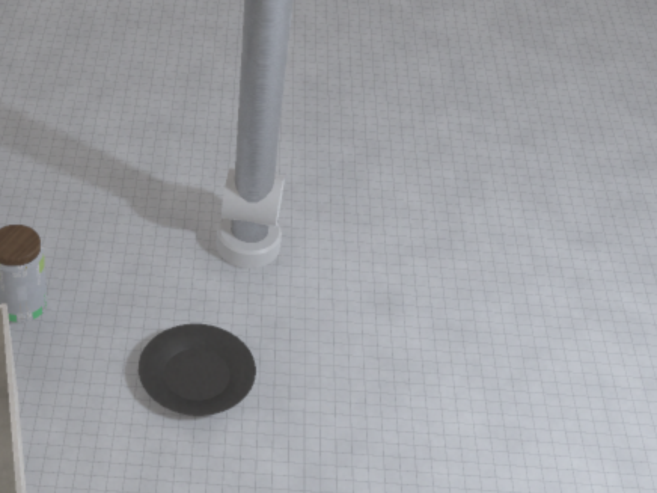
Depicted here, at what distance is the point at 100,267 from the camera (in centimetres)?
156.7

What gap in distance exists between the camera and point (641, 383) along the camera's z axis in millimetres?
1543

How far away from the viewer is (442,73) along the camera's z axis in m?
1.990

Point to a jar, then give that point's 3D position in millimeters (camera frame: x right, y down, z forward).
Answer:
(18, 272), at (-392, 32, 1405)

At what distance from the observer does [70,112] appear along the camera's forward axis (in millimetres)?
1797

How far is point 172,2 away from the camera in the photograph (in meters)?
2.049

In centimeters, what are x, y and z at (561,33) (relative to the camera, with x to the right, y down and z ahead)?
(42.2, -38.6, 211.9)

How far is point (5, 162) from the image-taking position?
5.564ft

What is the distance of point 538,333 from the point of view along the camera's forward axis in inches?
62.33

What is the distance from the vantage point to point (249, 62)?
1319mm
